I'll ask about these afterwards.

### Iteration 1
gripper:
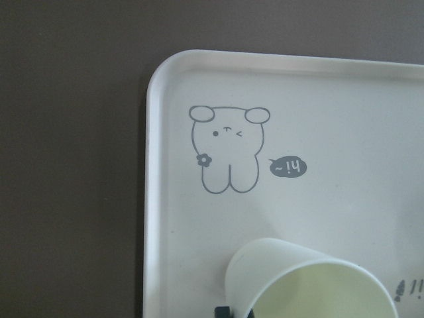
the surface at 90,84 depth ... 21.4 centimetres.

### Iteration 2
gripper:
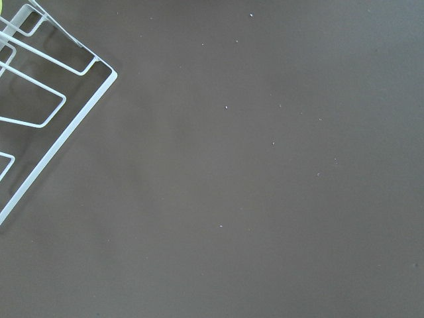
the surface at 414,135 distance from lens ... 34.5 centimetres.
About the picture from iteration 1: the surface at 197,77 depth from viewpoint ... 22.4 centimetres.
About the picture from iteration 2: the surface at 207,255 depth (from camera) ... 34.2 centimetres.
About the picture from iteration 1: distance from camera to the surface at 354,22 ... 24.6 centimetres.
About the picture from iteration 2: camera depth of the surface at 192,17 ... 35.9 centimetres.
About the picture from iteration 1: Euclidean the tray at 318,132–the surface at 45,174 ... 19.8 centimetres.
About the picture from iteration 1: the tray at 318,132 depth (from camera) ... 23.5 centimetres.
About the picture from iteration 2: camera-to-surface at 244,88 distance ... 35.3 centimetres.
